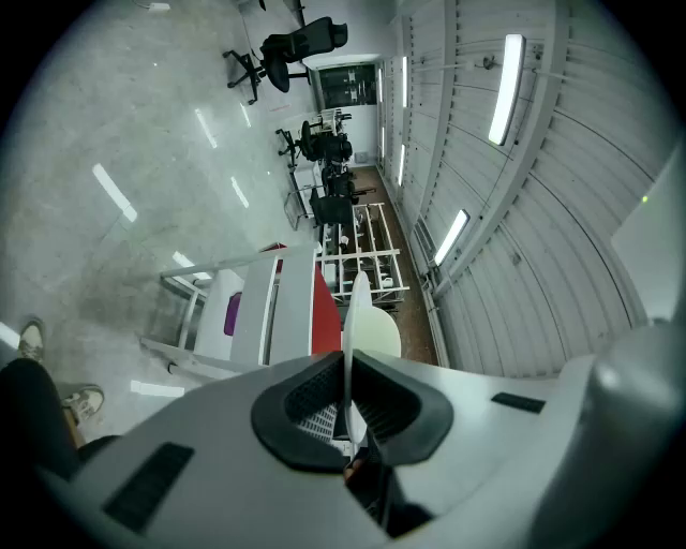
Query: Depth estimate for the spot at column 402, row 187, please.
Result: 4.75 m
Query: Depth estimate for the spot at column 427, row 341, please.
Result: 3.15 m
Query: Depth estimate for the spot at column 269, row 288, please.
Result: 0.42 m
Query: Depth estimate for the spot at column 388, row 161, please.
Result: 4.54 m
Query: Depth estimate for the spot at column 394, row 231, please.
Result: 4.77 m
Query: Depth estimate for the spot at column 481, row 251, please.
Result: 2.00 m
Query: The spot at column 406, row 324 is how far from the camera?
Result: 3.37 m
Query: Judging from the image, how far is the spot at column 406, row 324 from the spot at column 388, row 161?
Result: 4.99 m
